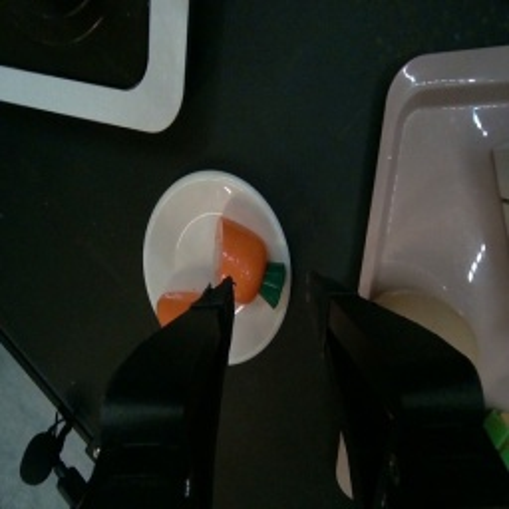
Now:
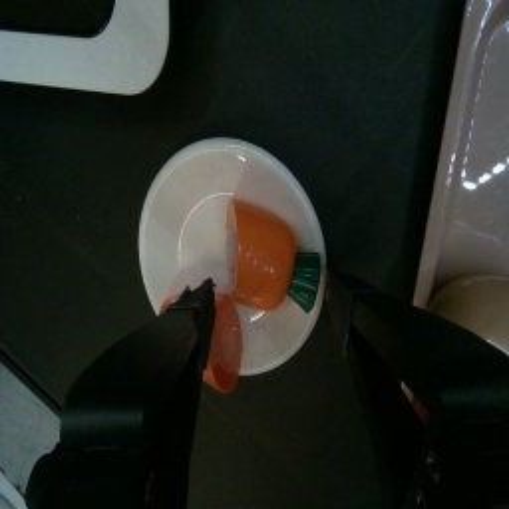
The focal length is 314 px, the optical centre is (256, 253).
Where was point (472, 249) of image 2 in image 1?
[398, 270]
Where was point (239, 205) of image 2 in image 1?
[226, 222]
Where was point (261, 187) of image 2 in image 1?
[243, 211]
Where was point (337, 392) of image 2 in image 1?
[297, 384]
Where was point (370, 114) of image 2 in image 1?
[326, 164]
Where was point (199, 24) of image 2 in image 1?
[203, 86]
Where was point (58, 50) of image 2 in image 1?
[98, 96]
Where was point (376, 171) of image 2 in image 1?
[330, 207]
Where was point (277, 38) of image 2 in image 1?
[260, 103]
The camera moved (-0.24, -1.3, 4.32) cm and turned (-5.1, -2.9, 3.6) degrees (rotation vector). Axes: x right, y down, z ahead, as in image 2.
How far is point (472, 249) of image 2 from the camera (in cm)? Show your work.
In image 1: (398, 270)
Lens distortion: small
Without the rotation = (398, 270) rotated by (5.1, 2.9, -3.6) degrees = (418, 232)
Parallax in x = 418 - 472 = -54 px
Pixels from centre = 418 - 256 = 162 px
Depth = (focal length * move right - pixels from centre * move ahead) / parallax = (314 * (-0.24) - 162 * 4.32) / (-54) = (-75.36 - 699.84) / (-54) = -775.2 / (-54) = 14.4 cm
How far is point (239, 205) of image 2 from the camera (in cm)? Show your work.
In image 1: (226, 222)
Lens distortion: small, but non-square pixels can throw off triangulation
Estimated depth: about 14.8 cm
